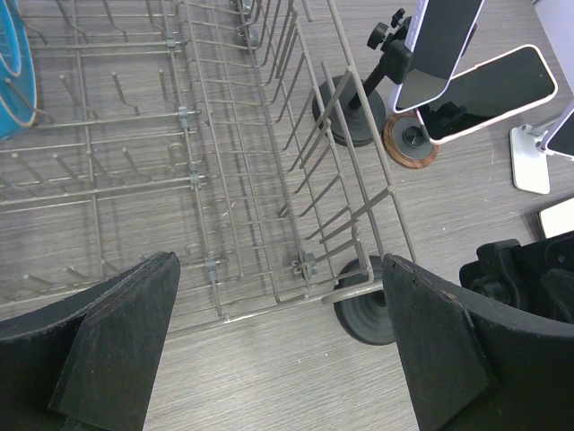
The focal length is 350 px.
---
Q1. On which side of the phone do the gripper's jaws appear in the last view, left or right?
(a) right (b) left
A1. (b) left

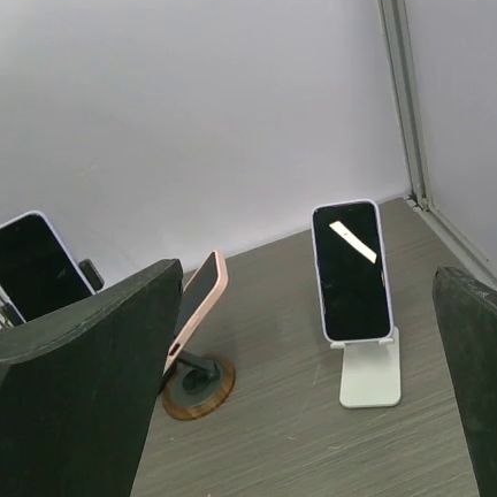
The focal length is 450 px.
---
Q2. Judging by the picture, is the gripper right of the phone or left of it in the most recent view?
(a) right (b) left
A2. (b) left

